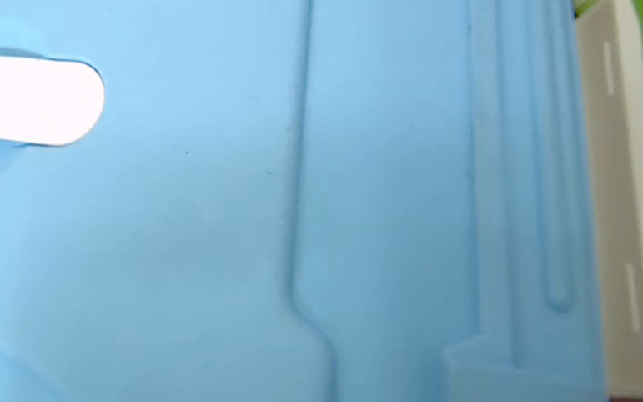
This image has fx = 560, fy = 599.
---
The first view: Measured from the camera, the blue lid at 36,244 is 131 millimetres away.
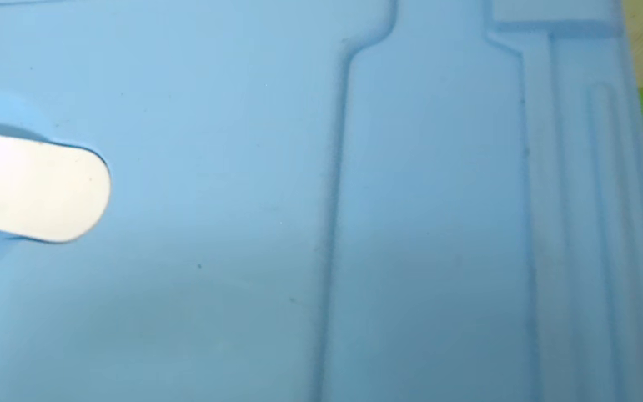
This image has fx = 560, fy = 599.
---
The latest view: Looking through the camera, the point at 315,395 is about 117 millimetres away.
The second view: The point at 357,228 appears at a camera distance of 130 millimetres.
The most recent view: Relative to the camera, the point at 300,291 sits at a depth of 124 millimetres.
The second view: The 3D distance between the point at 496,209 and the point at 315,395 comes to 51 millimetres.
